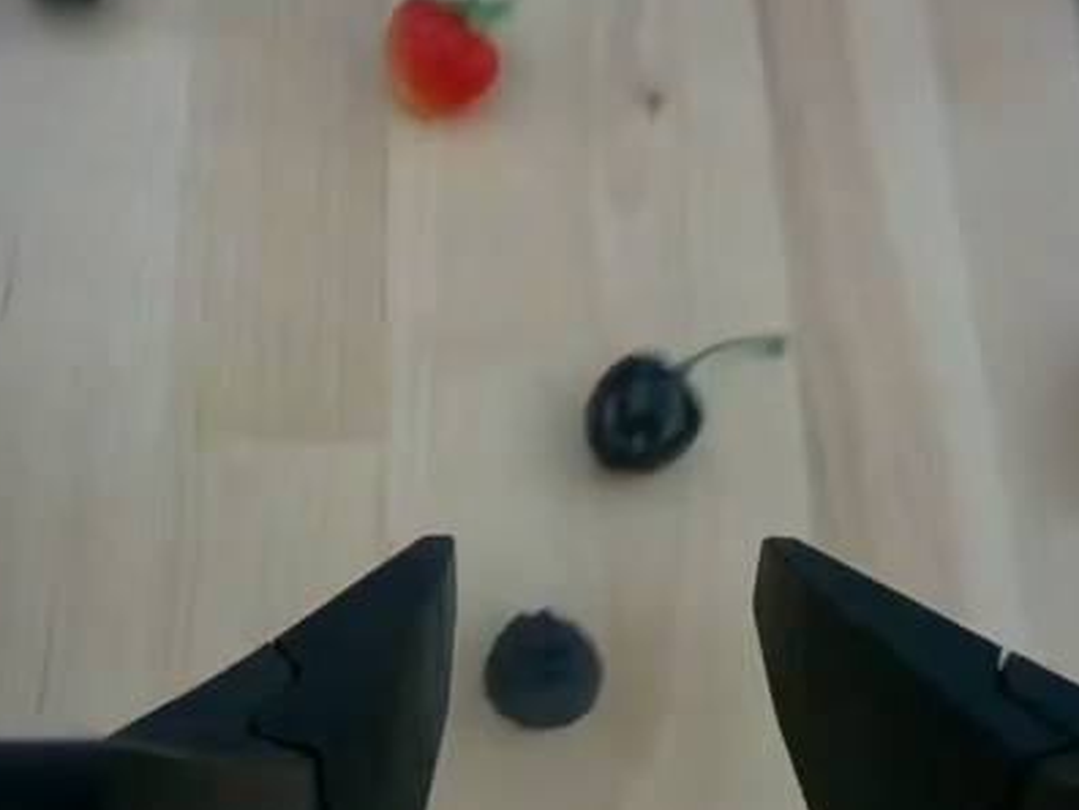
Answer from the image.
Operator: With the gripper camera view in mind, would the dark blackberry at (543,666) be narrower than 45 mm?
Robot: Yes
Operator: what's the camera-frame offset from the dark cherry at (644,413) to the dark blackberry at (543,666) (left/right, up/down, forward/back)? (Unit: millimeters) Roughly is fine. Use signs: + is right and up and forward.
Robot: (-21, -50, -10)
